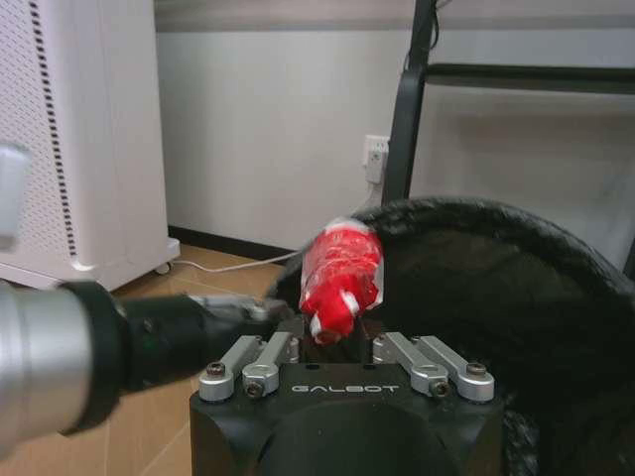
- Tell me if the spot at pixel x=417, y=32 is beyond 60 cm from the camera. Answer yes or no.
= Yes
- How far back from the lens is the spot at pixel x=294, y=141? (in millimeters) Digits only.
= 1128
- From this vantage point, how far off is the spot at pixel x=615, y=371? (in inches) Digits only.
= 8.7
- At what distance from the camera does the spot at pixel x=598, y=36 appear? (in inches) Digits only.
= 31.9
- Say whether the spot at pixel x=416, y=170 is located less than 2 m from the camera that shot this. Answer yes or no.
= Yes
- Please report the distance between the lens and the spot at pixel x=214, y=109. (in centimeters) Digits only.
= 119.2
